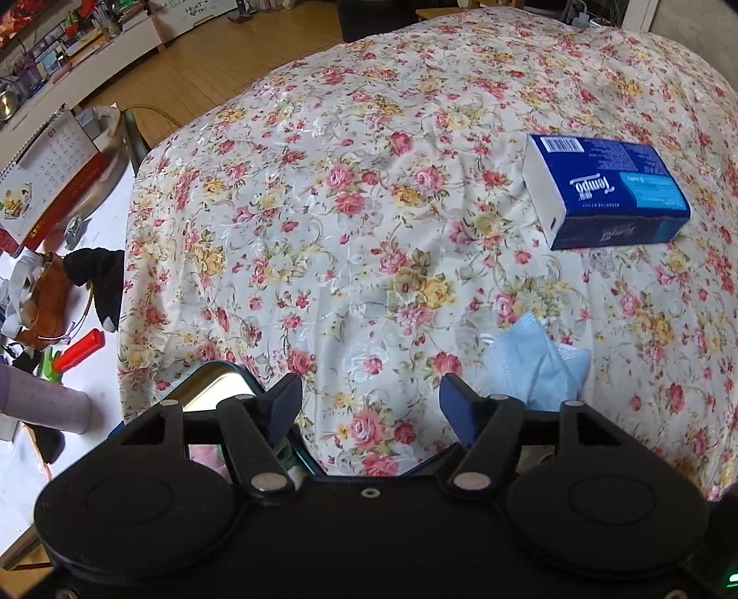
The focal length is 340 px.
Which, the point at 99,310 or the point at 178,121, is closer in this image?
the point at 99,310

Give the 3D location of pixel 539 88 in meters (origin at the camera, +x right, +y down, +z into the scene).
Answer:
(0.224, -0.284, 0.355)

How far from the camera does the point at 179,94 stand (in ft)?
3.924

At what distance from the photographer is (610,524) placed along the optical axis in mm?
40

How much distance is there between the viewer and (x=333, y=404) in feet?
0.821

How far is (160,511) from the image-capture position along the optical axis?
4.4cm

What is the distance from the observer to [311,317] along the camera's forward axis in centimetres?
27.3

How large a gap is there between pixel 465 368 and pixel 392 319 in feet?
0.217

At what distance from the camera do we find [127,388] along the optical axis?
0.955 feet

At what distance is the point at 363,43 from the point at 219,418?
1.946ft

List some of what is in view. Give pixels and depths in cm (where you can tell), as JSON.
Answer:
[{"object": "desk calendar", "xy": [46, 171]}, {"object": "red lighter", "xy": [79, 353], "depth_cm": 35.5}, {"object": "floral tablecloth", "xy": [323, 208], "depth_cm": 30.1}]

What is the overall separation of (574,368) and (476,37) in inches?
20.80

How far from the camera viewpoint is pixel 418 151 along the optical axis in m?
0.312

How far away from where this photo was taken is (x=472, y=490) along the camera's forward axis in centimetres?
5.7

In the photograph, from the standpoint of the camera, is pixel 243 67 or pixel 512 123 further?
pixel 243 67

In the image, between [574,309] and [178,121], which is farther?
[178,121]

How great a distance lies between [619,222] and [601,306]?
0.074m

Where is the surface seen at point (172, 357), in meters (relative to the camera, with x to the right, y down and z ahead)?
(-0.212, 0.060, 0.318)
